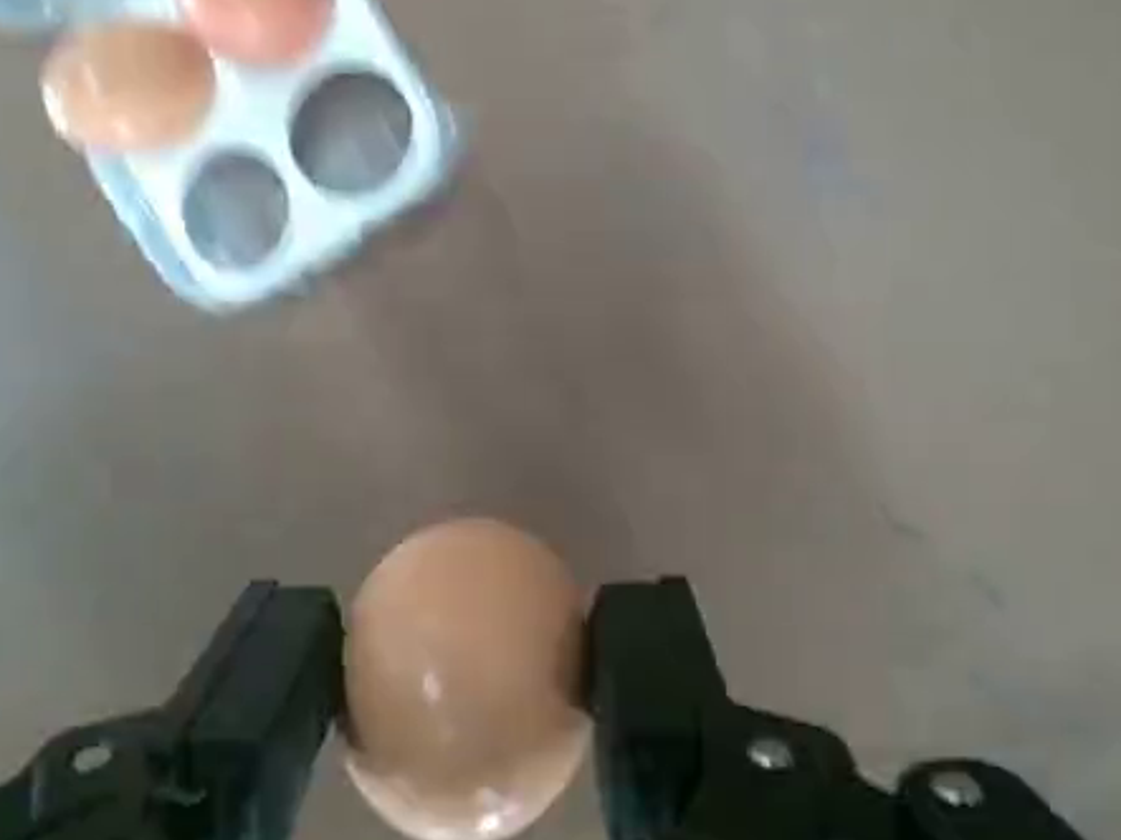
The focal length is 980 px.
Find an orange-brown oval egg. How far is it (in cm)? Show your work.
Location: (127, 87)
Edge pixels: (44, 87), (213, 87)
Apparent size = 213 - 44 = 169 px
Actual size ~ 4.7 cm
Depth = focal length * actual size / apparent size = 980 * 4.7 / 169 = 27.3 cm
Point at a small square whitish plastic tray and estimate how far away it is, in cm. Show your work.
Location: (307, 155)
Edge pixels: (112, 202), (383, 15)
Apparent size = sqrt((383 - 112)**2 + (202 - 15)**2) = 329 px
Actual size ~ 10.5 cm
Depth = focal length * actual size / apparent size = 980 * 10.5 / 329 = 31.3 cm
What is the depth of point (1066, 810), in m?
0.318
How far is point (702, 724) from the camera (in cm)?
10.2
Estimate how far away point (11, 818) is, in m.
0.091
